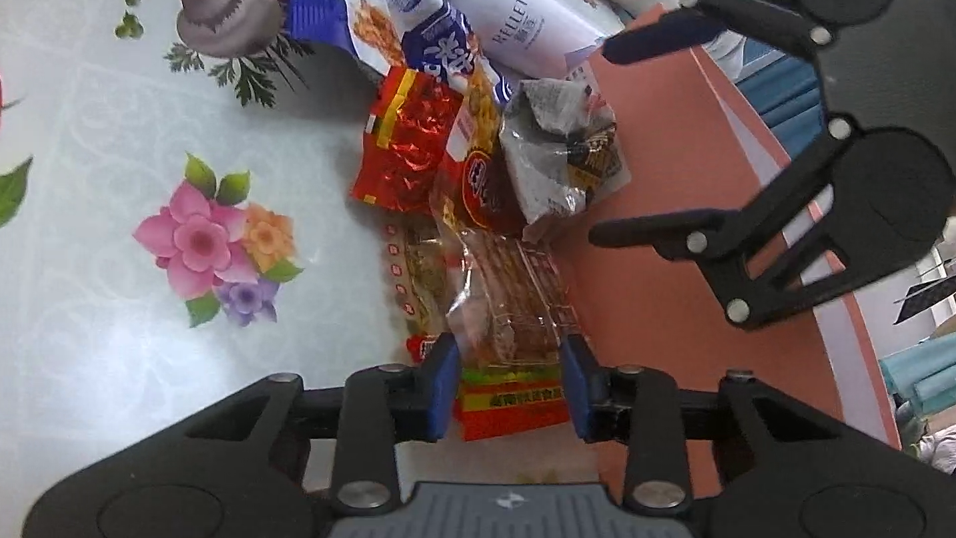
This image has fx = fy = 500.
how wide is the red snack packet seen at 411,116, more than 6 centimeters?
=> no
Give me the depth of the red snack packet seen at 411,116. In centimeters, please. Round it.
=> 18 centimeters
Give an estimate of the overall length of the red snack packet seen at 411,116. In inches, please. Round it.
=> 2 inches
